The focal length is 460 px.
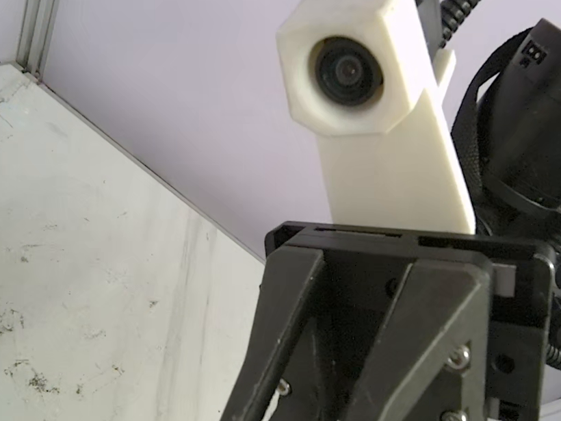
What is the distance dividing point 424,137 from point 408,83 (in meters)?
0.020

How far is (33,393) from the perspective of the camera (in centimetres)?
40.5

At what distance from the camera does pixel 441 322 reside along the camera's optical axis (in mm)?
122

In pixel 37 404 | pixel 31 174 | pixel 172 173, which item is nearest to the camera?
pixel 37 404

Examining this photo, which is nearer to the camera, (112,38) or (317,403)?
(317,403)

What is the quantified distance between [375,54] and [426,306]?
6.4 centimetres

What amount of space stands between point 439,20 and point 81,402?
0.430 metres

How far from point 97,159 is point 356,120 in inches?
24.25

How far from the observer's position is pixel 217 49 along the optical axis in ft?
2.242

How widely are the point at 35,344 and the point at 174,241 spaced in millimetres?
239

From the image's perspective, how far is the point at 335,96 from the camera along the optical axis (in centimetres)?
13.4

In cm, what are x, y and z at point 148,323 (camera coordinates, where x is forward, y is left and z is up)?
(52.3, 15.2, -12.3)

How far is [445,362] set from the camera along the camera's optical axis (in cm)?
12.2

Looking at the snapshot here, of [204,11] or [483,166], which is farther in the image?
[204,11]

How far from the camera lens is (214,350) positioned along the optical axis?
1.790 feet

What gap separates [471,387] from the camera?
136 mm

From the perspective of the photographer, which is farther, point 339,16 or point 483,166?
point 483,166

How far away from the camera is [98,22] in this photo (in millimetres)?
722

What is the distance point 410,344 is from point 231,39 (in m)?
0.618

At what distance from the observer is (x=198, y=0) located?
2.180ft

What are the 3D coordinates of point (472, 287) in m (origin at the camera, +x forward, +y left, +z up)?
(0.127, -0.053, -0.020)

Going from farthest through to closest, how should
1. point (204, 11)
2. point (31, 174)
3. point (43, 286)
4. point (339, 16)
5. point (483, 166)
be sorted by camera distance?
point (204, 11) > point (31, 174) > point (43, 286) > point (483, 166) > point (339, 16)

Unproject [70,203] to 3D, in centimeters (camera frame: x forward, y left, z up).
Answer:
(58.9, 26.9, 0.6)
